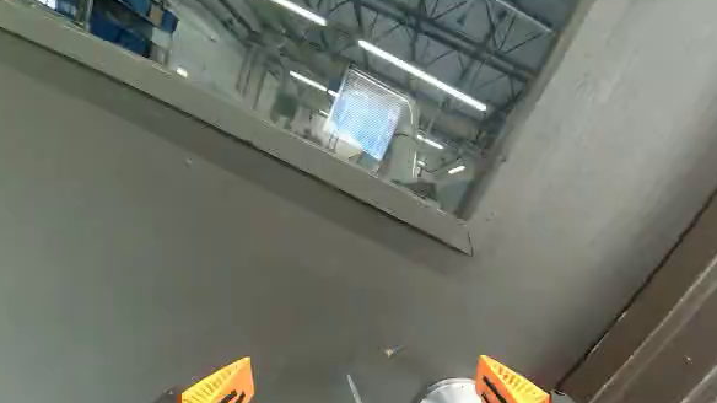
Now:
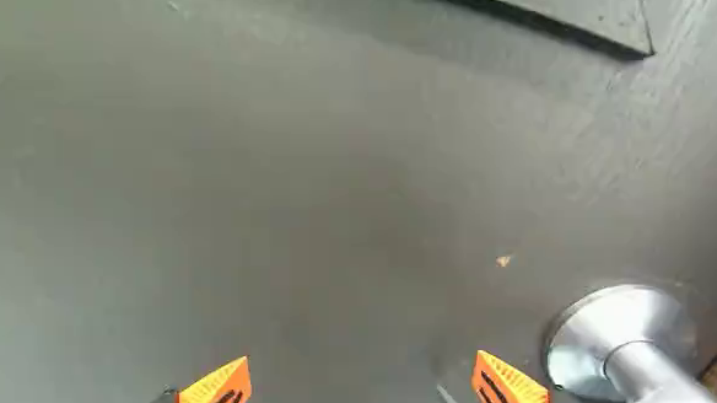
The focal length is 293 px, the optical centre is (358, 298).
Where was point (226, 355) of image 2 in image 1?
[204, 371]
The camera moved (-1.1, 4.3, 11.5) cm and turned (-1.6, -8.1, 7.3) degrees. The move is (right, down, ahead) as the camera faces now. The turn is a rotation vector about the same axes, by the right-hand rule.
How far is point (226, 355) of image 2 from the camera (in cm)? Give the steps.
Match in image 1: (204, 371)
Lens distortion: small
Without the rotation = (204, 371) rotated by (1.6, 8.1, -7.3) degrees = (263, 374)
Parallax in x = 263 - 226 = 37 px
Pixels from centre = 263 - 358 = -95 px
Depth = (focal length * move right - pixels from centre * move ahead) / parallax = (293 * (-1.1) - (-95) * 11.5) / 37 = (-322.3 - (-1092.5)) / 37 = 770.2 / 37 = 20.8 cm
